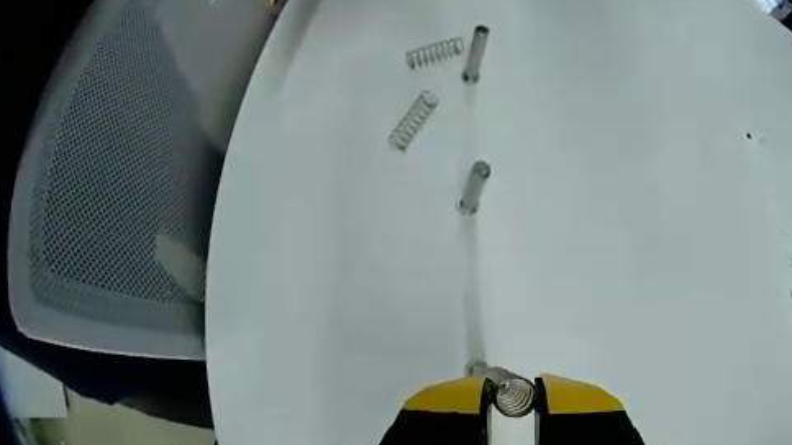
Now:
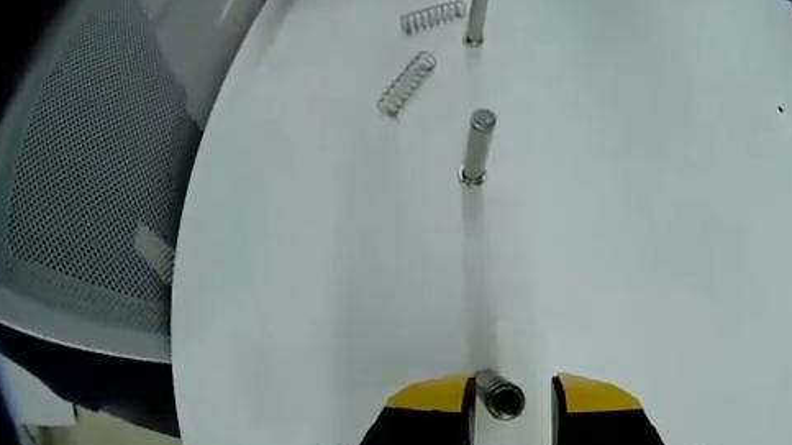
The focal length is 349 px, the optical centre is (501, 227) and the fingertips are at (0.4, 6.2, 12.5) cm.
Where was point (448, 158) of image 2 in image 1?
[446, 186]
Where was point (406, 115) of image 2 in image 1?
[412, 148]
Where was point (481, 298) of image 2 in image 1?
[475, 311]
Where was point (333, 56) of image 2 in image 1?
[345, 88]
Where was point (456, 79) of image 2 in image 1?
[456, 114]
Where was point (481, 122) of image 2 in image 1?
[479, 172]
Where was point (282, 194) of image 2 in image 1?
[306, 217]
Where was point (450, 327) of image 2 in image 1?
[448, 337]
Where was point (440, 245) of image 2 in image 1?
[441, 264]
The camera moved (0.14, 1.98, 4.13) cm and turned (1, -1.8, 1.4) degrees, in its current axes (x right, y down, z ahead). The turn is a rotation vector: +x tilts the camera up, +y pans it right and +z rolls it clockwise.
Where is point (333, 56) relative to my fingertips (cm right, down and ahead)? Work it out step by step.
Match in image 1: (345, 88)
Lens distortion: too large to triangulate
Estimated depth ≈ 21.6 cm
Right of the camera ≈ -12.5 cm
Down from the camera ≈ -12.8 cm
Offset = (right, down, depth) - fingertips = (-12.5, -12.8, 21.6) - (0.4, 6.2, 12.5) = (-12.9, -19.0, 9.1) cm
Would the fingertips close on that exact spot? no
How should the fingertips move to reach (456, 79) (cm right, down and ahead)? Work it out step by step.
Match in image 1: (456, 114)
Lens distortion: too large to triangulate
Estimated depth ≈ 22.5 cm
Right of the camera ≈ -3.1 cm
Down from the camera ≈ -10.3 cm
Offset = (right, down, depth) - fingertips = (-3.1, -10.3, 22.5) - (0.4, 6.2, 12.5) = (-3.5, -16.5, 10.0) cm
Would the fingertips close on that exact spot? no
